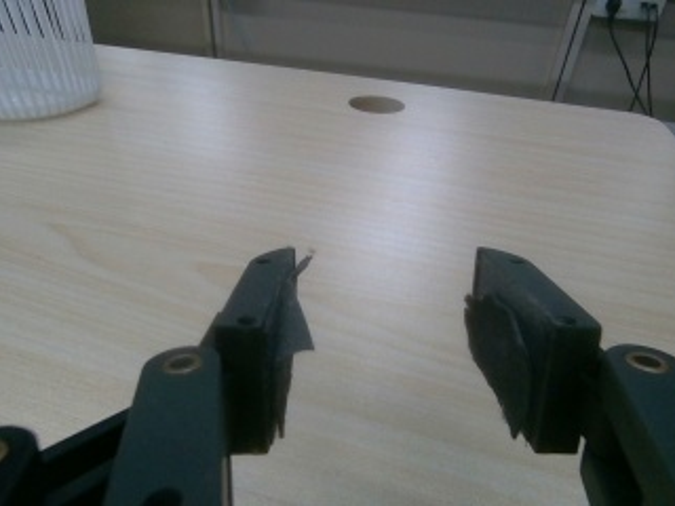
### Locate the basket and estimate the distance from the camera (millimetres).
x=1, y=53, 381 millimetres

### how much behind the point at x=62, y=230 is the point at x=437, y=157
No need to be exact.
123 millimetres

